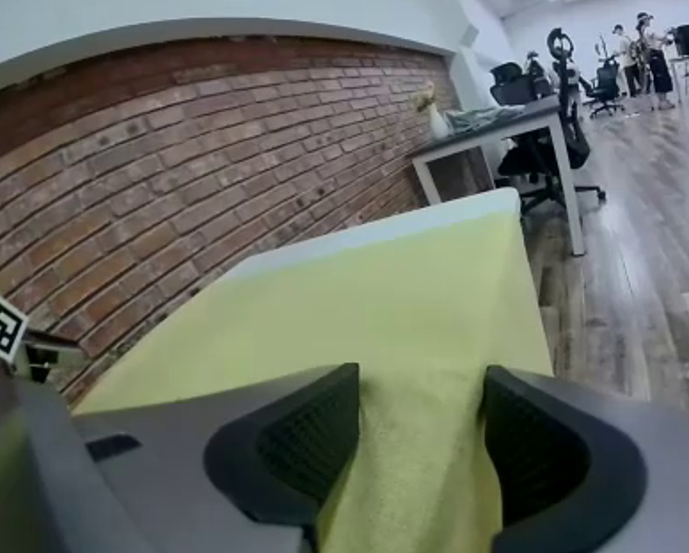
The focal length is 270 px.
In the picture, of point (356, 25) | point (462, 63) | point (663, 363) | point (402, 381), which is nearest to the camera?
point (402, 381)

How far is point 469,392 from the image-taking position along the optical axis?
9.4 cm

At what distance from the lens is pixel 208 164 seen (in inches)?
30.53

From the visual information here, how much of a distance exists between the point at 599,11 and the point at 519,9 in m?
1.54

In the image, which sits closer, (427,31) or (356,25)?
(356,25)

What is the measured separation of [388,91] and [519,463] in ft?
5.68

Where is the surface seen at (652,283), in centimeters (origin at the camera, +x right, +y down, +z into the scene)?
(119.2, 8.1, 62.1)

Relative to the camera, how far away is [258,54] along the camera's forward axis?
844 mm

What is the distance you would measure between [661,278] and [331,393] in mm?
1346

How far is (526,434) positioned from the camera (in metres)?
0.06

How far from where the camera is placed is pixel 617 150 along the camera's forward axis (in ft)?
5.34

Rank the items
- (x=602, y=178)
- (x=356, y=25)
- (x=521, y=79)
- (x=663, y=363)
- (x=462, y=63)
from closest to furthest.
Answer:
(x=663, y=363), (x=356, y=25), (x=602, y=178), (x=521, y=79), (x=462, y=63)

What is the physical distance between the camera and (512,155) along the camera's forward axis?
1.46 metres

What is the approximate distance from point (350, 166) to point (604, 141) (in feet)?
10.96

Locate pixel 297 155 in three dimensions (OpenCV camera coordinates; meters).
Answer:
(-0.194, -0.446, 0.977)

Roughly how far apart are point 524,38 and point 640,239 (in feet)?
16.30

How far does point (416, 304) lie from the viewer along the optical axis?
0.14 meters

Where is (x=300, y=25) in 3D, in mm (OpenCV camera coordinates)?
(-244, -962, 829)

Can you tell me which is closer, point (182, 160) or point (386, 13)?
point (182, 160)

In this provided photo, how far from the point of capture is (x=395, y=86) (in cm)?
140.7

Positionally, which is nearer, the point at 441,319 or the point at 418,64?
the point at 441,319

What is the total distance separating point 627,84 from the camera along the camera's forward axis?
2.17 metres

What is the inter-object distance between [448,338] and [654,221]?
1746 mm
